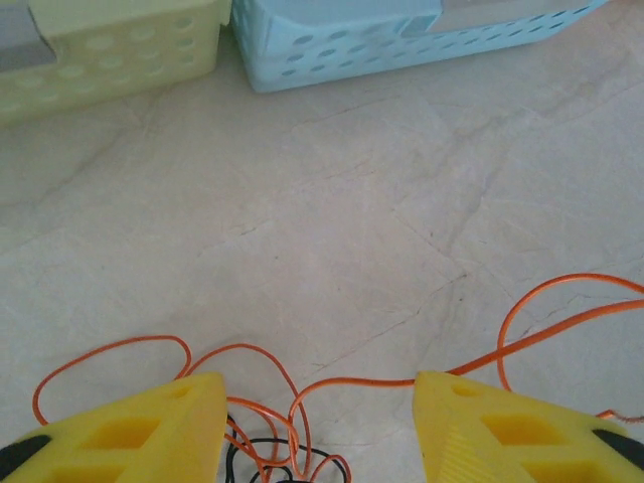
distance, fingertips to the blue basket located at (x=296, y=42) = 5.2 in
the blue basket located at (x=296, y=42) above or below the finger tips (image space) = above
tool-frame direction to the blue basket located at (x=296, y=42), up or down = up
